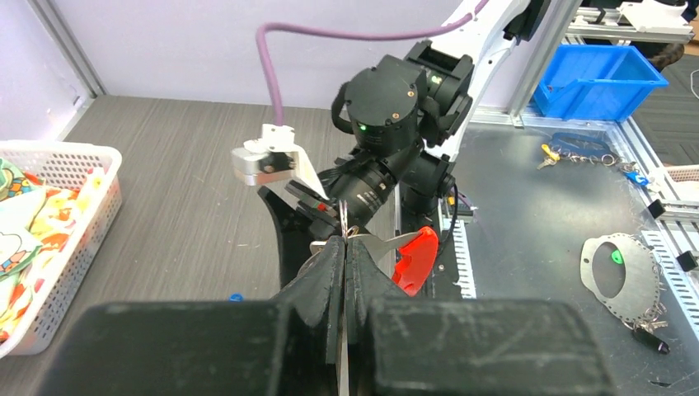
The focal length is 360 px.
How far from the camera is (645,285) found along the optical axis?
0.594m

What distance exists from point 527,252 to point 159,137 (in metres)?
0.778

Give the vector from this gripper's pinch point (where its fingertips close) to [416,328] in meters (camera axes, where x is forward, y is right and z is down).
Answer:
(-0.116, 0.009, -0.006)

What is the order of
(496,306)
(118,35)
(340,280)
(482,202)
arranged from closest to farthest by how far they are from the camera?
1. (496,306)
2. (340,280)
3. (482,202)
4. (118,35)

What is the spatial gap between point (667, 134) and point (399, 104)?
8.644 feet

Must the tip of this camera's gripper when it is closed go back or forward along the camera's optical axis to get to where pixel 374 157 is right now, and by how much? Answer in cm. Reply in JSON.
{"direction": "forward", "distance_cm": 16.8}

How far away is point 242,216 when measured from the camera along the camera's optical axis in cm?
65.5

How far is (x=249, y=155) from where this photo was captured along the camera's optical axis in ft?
0.867

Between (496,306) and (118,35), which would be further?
(118,35)

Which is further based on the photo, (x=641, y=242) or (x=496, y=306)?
(x=641, y=242)

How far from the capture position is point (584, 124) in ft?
2.776

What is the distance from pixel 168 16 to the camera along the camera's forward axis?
0.722 meters

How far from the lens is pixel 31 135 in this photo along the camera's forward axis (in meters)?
0.720

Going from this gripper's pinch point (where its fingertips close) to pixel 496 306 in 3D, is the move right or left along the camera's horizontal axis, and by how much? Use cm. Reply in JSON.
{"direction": "right", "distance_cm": 1.7}

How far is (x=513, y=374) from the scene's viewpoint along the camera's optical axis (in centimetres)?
3.0

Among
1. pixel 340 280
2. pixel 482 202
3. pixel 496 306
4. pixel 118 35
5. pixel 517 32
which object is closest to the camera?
pixel 496 306

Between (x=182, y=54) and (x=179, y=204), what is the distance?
35.6 cm

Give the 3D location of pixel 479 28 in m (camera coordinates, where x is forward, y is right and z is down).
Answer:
(0.364, 0.134, -0.177)

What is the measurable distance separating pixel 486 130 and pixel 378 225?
37.6cm

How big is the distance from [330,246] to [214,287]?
0.503 meters

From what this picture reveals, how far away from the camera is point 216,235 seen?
629 mm

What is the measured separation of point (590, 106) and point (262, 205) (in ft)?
2.543

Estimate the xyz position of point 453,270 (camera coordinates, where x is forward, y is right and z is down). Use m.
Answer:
(0.602, 0.177, 0.118)

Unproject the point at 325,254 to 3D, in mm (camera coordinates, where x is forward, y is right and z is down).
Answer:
(120, -8, 18)

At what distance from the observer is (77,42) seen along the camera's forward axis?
77.7cm

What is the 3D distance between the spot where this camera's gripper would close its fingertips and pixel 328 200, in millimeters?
146

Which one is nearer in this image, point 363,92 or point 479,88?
point 363,92
